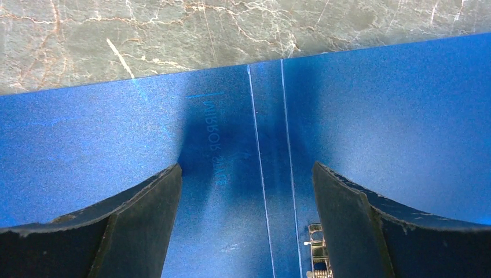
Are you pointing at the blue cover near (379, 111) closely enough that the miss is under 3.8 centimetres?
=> no
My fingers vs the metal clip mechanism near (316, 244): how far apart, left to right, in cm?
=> My estimate is 4.5 centimetres right.
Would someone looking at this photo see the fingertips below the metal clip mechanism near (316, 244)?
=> No.
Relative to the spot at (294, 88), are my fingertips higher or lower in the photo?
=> In the photo, the fingertips appear lower than the spot at (294, 88).
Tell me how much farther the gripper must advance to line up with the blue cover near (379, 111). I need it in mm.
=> Estimated 25 millimetres.
